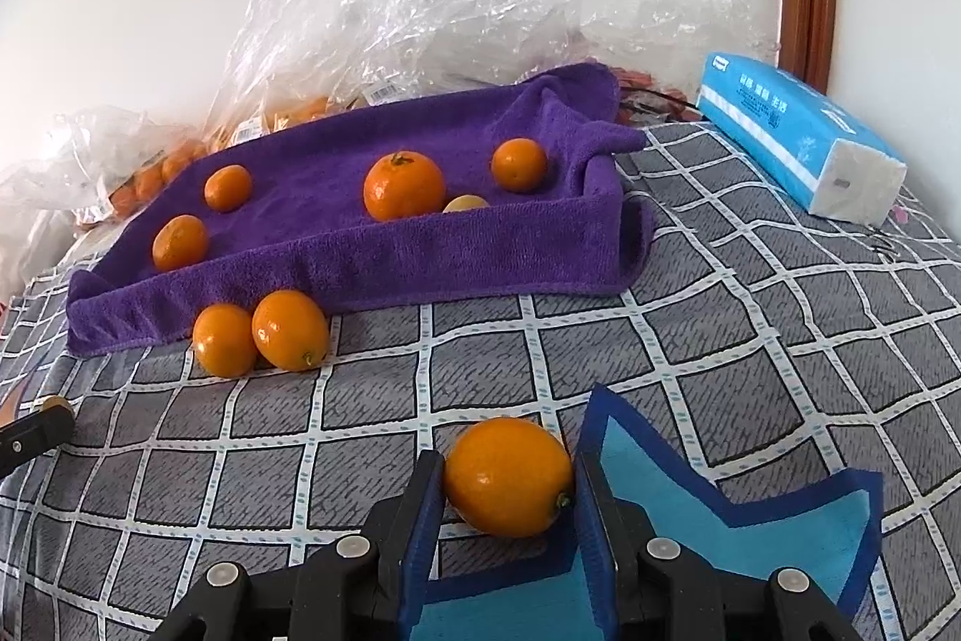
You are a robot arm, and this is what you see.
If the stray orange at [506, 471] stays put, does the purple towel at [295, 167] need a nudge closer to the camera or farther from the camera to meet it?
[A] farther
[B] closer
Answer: [B]
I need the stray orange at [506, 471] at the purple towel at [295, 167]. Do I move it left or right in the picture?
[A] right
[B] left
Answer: [B]
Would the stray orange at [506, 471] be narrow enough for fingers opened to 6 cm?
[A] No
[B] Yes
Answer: [B]
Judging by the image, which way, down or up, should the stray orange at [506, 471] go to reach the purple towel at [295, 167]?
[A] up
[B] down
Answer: [A]
